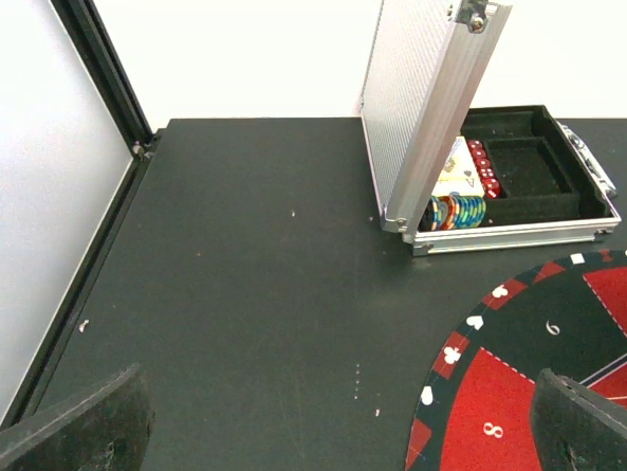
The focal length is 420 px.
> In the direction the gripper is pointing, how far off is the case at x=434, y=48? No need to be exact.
23 cm
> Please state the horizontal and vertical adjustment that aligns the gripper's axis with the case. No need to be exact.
right: 6 cm and up: 8 cm
